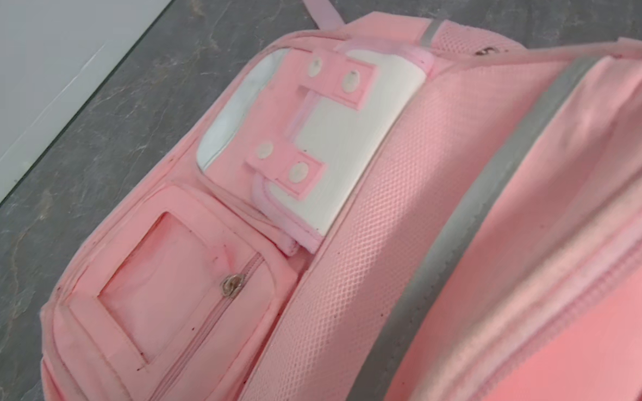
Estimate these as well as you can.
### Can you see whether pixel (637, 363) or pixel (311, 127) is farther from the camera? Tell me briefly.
It would be pixel (311, 127).

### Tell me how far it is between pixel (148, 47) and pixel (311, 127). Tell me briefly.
approx 37.4 centimeters

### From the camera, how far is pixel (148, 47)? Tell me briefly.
Close to 51.1 centimeters.

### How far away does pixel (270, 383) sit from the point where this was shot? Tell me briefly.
Around 15.3 centimeters.

